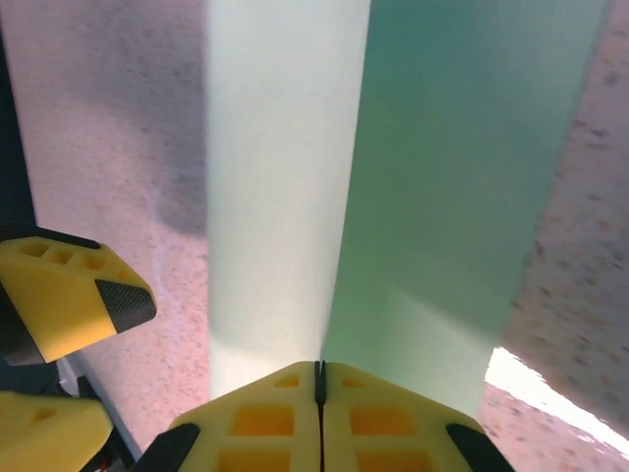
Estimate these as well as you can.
camera to point <204, 243> distance pls
Options: 0.096 m | 0.138 m | 0.200 m
0.200 m
camera to point <59, 211> distance pls
Options: 0.313 m | 0.462 m
0.462 m
camera to point <221, 48> distance pls
Options: 0.158 m | 0.316 m
0.158 m
camera to the table seen at <550, 394> distance pls
Options: 0.063 m | 0.089 m
0.089 m
camera to point <21, 111> distance pls
Options: 0.526 m | 0.790 m | 1.787 m | 1.189 m
0.526 m
camera to point <395, 393> distance pls
Options: 0.073 m | 0.045 m
0.073 m
distance camera point <349, 253>
Options: 0.127 m | 0.064 m
0.127 m
